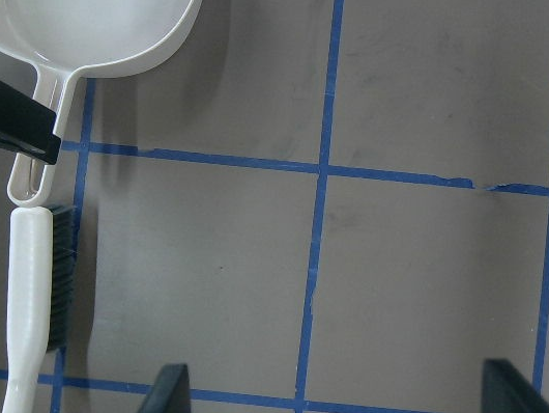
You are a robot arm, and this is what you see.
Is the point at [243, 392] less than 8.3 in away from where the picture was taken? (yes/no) No.
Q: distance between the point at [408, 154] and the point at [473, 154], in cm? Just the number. 6.7
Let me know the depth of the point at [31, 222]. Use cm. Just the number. 44.8
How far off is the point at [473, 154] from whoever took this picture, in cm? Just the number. 47.8
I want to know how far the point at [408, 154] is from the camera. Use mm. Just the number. 482
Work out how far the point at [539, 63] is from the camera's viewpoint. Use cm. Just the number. 47.4
